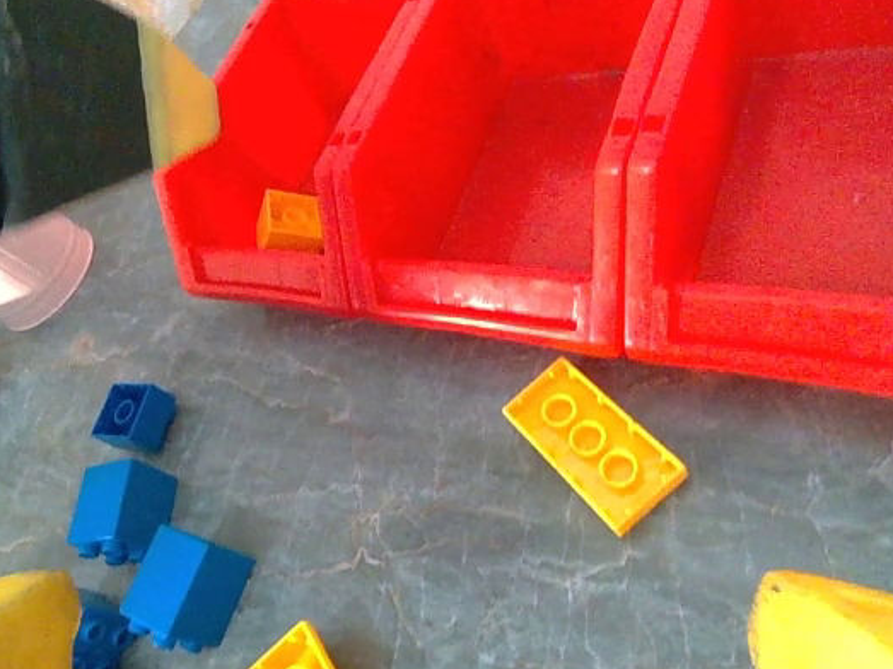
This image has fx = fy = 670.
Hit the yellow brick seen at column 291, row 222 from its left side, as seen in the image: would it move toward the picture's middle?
yes
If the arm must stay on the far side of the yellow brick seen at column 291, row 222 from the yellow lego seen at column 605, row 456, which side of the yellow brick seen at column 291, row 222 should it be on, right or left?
left
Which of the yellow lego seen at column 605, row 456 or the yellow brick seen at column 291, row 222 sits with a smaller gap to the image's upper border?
the yellow brick
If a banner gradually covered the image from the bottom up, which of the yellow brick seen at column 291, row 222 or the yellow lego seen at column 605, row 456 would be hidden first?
the yellow lego
